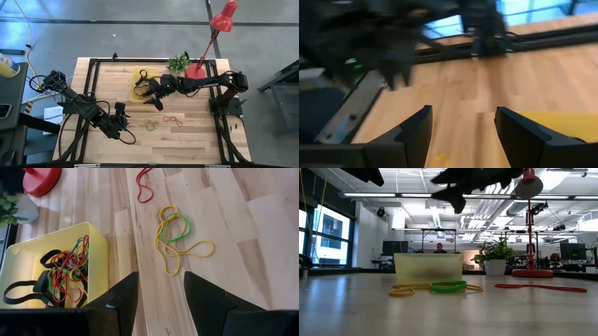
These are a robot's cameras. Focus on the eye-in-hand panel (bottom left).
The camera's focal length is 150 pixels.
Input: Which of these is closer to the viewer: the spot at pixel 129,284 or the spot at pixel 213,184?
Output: The spot at pixel 129,284
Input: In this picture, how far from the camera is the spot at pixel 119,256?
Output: Roughly 323 millimeters
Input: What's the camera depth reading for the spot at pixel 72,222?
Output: Roughly 408 millimeters
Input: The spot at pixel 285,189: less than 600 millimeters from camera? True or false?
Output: True
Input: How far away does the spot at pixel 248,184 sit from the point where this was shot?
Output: Roughly 272 millimeters
